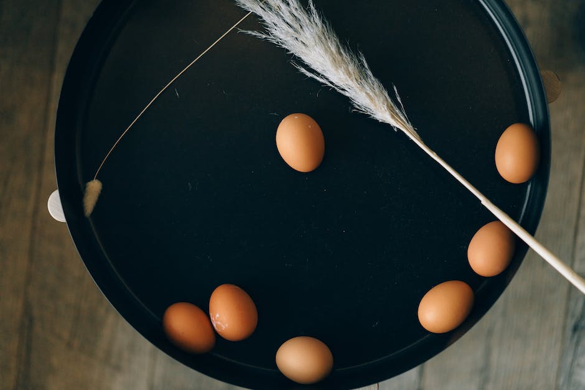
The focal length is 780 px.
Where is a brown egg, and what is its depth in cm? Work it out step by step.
Location: (517, 153)
Edge pixels: (514, 183), (521, 123)
Span in pixels = √((521 - 514)² + (183 - 123)²) = 60 px
Actual span ≈ 5.6 cm
Depth = focal length · actual span / span in pixels = 780 · 5.6 / 60 = 72.8 cm
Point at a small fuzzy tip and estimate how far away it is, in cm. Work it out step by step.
Location: (91, 196)
Edge pixels: (86, 216), (96, 179)
Span in pixels = √((96 - 86)² + (216 - 179)²) = 38 px
Actual span ≈ 3.6 cm
Depth = focal length · actual span / span in pixels = 780 · 3.6 / 38 = 73.9 cm
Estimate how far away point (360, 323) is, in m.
0.747
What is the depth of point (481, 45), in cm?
74.9
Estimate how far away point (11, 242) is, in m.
0.866
